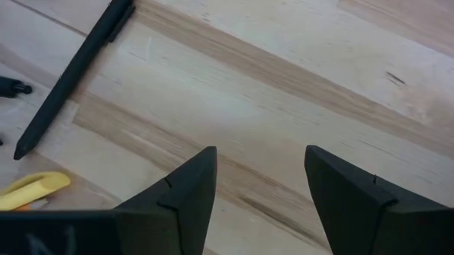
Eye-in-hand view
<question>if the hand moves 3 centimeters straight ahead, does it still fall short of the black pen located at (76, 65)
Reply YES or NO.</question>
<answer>YES</answer>
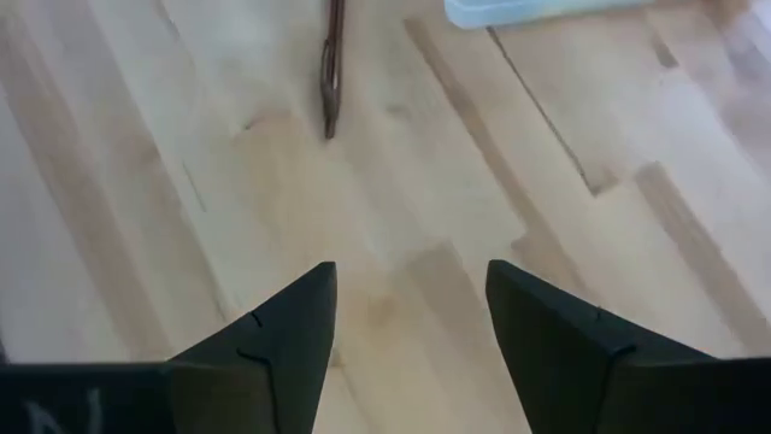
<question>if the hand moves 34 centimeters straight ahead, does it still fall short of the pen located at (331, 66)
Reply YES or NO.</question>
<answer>NO</answer>
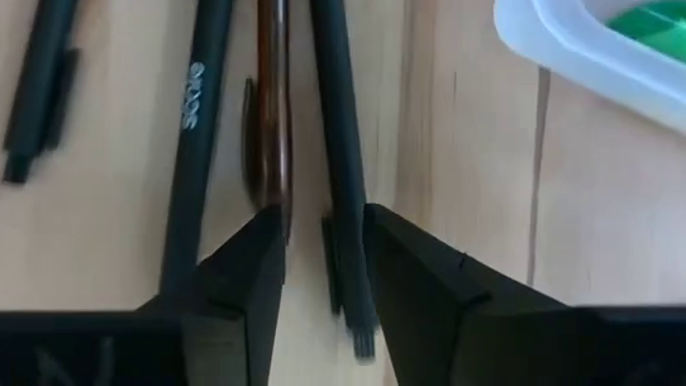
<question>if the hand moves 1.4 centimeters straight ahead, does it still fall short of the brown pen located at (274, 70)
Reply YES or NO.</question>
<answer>YES</answer>
